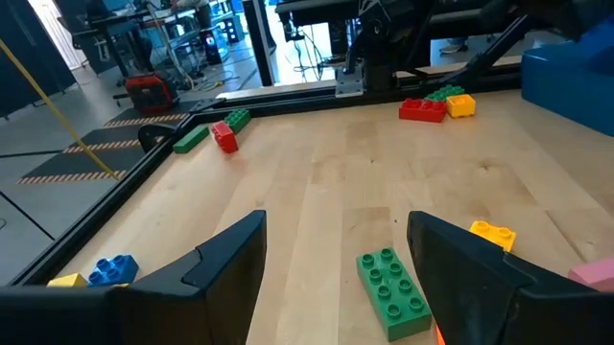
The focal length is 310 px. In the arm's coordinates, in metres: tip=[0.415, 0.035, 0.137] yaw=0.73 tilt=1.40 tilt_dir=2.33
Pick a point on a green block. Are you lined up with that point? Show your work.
Green block: at (401, 308)
Spot straight below the gripper: below the picture
Error right in the picture ≈ 0.032 m
Error up in the picture ≈ 0.053 m
Picture right, in the arm's axes = (cos(yaw), sin(yaw)) = (cos(0.73), sin(0.73)) = (0.745, 0.667)
Picture up, in the arm's axes = (-sin(yaw), cos(yaw)) = (-0.667, 0.745)
Move = error right · picture right + error up · picture up = 0.032 · (0.745, 0.667) + 0.053 · (-0.667, 0.745) = (-0.012, 0.061) m
New position = tip + move = (0.415, 0.035) + (-0.012, 0.061) = (0.403, 0.096) m
Length of the move = √((-0.012)² + 0.061²) = 0.062 m
Lined up (within 0.02 m)? 0.062 ≥ 0.02, so no
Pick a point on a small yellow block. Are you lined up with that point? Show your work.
Small yellow block: at (500, 235)
Spot straight below the gripper: below the picture
Error right in the picture ≈ 0.124 m
Error up in the picture ≈ 0.104 m
Picture right, in the arm's axes = (cos(yaw), sin(yaw)) = (cos(0.73), sin(0.73)) = (0.745, 0.667)
Picture up, in the arm's axes = (-sin(yaw), cos(yaw)) = (-0.667, 0.745)
Move = error right · picture right + error up · picture up = 0.124 · (0.745, 0.667) + 0.104 · (-0.667, 0.745) = (0.023, 0.160) m
New position = tip + move = (0.415, 0.035) + (0.023, 0.160) = (0.438, 0.195) m
Length of the move = √(0.023² + 0.160²) = 0.162 m
Lined up (within 0.02 m)? 0.162 ≥ 0.02, so no
